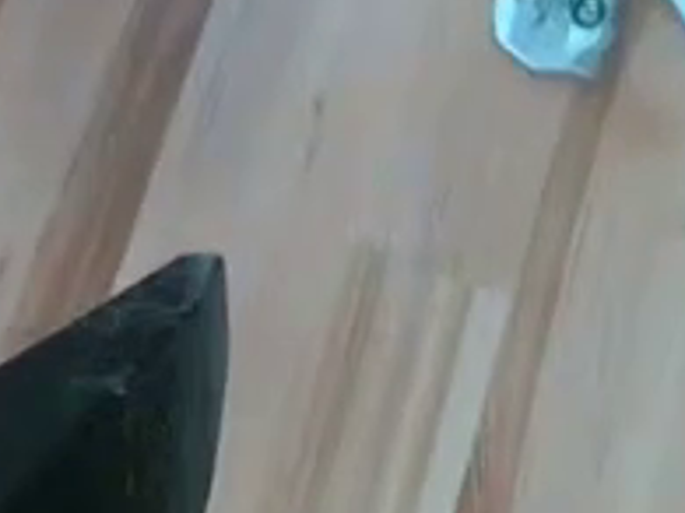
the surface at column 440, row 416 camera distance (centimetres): 26.4
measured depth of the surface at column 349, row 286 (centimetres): 26.3
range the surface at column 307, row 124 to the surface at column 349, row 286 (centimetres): 3.8
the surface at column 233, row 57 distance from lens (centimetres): 26.2
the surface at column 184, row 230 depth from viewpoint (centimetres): 25.8
